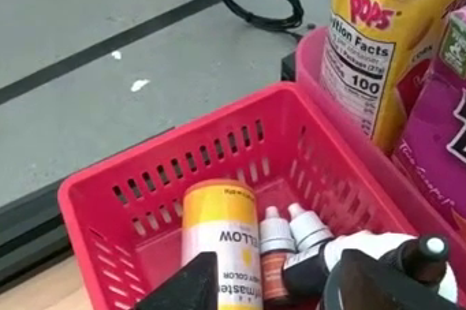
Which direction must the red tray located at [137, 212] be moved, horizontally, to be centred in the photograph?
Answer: right
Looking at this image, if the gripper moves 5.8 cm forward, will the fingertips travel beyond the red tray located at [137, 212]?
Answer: no
